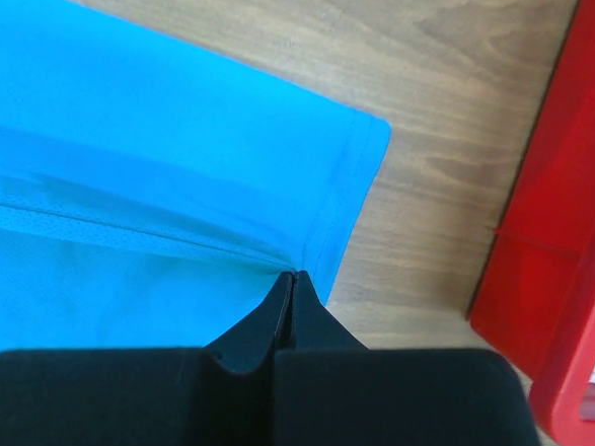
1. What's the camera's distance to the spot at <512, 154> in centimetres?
21cm
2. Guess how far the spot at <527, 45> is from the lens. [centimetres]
20cm
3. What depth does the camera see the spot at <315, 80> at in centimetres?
17cm
